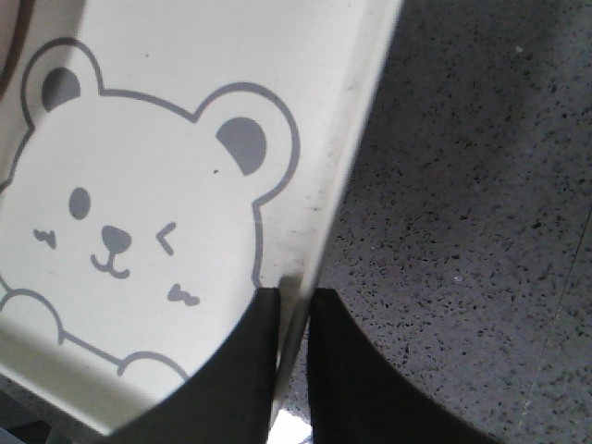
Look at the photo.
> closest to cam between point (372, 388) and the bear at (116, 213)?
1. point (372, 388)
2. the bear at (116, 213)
1. point (372, 388)
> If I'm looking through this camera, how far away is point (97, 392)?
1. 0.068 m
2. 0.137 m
2. 0.137 m
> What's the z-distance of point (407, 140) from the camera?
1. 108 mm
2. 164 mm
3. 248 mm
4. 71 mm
3. 248 mm
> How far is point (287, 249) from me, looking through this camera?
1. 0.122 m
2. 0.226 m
1. 0.122 m
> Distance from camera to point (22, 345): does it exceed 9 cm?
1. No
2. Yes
2. Yes
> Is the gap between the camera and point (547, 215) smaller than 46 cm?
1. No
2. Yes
2. Yes
